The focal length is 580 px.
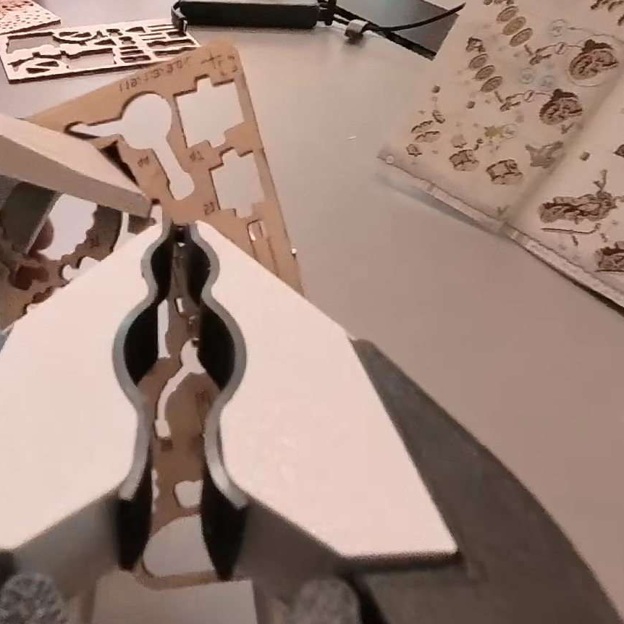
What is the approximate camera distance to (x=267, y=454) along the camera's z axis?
0.251 ft

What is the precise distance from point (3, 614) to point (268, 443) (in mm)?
37

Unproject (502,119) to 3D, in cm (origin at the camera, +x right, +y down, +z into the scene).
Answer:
(9.8, -10.7, 34.7)

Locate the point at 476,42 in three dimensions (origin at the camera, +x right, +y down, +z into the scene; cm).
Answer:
(8.6, -15.2, 34.6)

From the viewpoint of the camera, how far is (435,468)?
80 mm

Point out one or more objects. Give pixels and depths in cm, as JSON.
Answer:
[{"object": "grey table", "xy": [465, 372], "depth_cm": 28.0}, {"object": "thin laser-cut wooden parts sheet", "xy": [209, 124], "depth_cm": 15.5}]

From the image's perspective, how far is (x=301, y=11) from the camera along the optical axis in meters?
0.531

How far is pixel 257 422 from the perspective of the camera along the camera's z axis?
0.081 metres

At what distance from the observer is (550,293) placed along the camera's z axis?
13.02 inches

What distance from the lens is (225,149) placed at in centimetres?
15.6

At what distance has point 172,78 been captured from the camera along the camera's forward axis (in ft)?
0.505

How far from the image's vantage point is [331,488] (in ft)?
0.243
